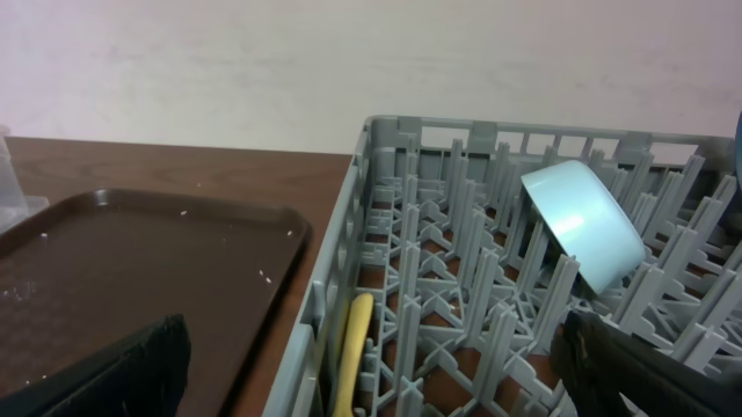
Which side of centre would the light blue cup appear on in a copy of this photo wrongly mirrored left-to-right twice, right or left?
Right.
Is there more horizontal room between the light blue cup and the right edge of the photo than between it and the left edge?
No.
